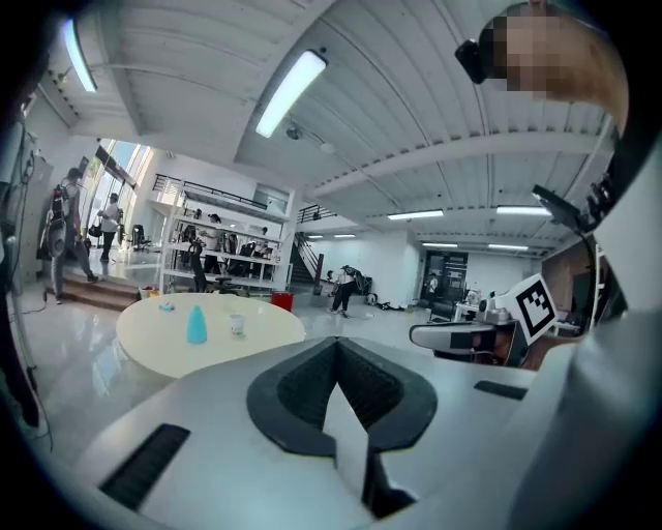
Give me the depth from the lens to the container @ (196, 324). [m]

0.45 m

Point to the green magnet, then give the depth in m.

no green magnet visible

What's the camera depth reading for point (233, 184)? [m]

6.49 m

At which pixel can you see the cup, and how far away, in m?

(238, 324), 0.61 m

